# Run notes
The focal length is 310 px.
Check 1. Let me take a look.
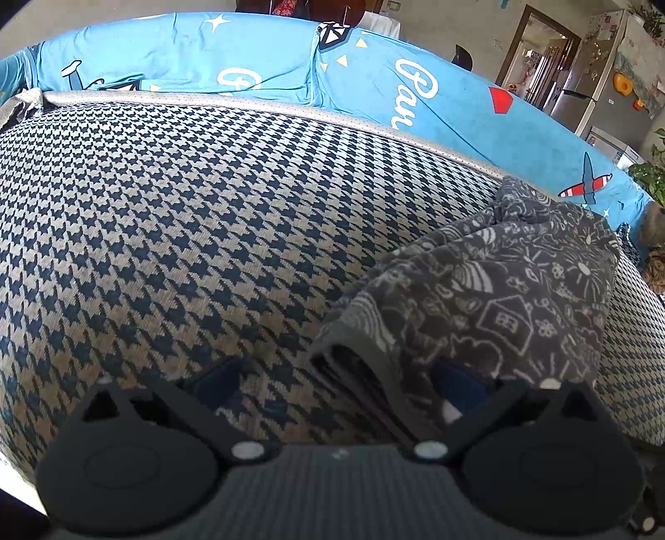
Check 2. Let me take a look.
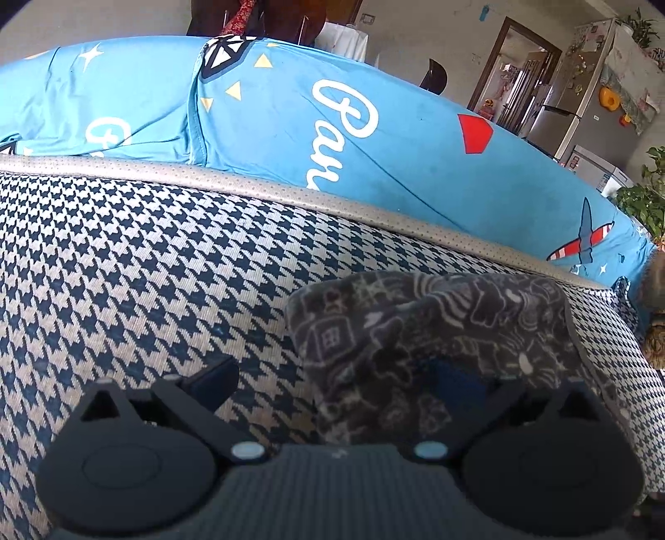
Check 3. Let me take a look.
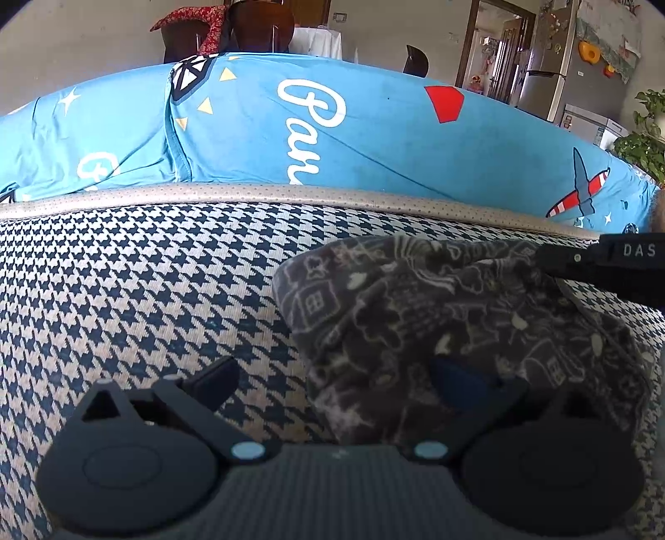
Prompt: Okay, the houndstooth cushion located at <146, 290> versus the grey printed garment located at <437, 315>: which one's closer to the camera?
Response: The grey printed garment, it seems.

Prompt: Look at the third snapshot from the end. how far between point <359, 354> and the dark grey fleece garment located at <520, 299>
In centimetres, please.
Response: The distance is about 13.8 centimetres.

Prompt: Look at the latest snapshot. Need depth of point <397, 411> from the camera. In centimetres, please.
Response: Roughly 12.1 centimetres from the viewpoint.

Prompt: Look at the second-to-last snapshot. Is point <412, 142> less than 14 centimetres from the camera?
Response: No.

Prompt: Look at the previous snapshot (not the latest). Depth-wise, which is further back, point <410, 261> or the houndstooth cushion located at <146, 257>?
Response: Point <410, 261> is more distant.

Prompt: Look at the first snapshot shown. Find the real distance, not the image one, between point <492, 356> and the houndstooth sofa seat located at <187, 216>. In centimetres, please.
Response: Around 25.2 centimetres.

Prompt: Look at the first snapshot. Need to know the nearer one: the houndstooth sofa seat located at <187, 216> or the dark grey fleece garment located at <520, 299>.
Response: The dark grey fleece garment, I think.

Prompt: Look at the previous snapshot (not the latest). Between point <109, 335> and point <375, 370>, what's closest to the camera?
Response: Should be point <375, 370>.

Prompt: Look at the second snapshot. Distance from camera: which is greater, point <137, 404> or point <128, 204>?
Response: Point <128, 204> is the farther one.

